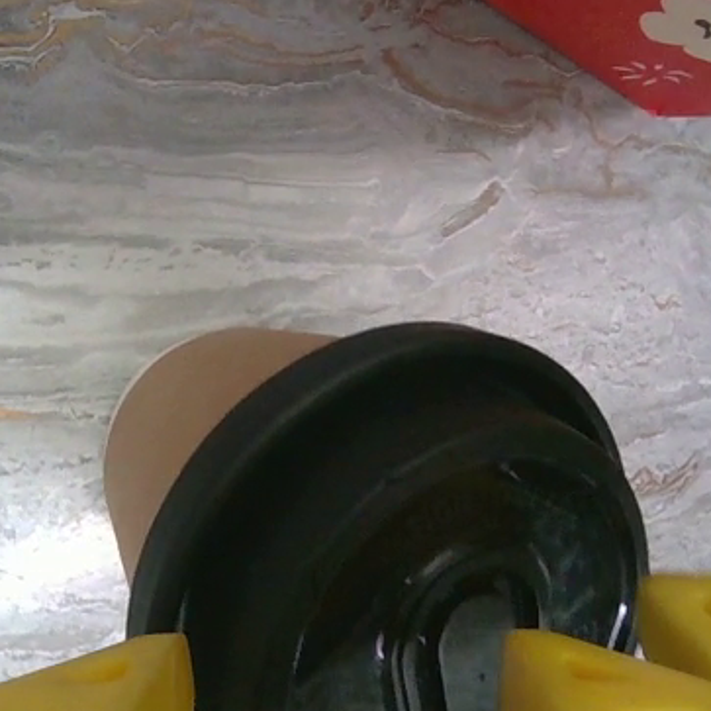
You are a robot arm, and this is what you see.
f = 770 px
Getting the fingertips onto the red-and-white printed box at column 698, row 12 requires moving 0.078 meters right, 0.073 meters up and 0.118 meters forward.
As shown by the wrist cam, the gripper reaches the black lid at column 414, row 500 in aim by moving up.
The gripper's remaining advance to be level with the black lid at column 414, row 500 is 0.010 meters.
